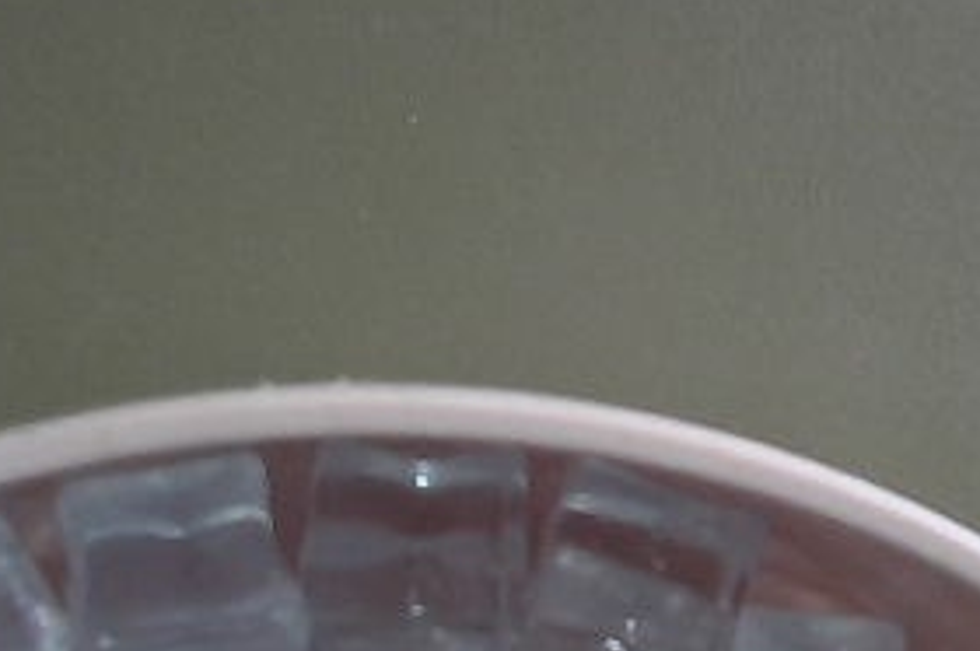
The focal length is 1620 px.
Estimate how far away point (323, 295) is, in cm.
21.4
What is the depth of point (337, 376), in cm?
21.6
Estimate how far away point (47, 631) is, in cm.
16.5
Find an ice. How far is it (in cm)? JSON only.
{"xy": [414, 540], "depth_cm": 17.4}
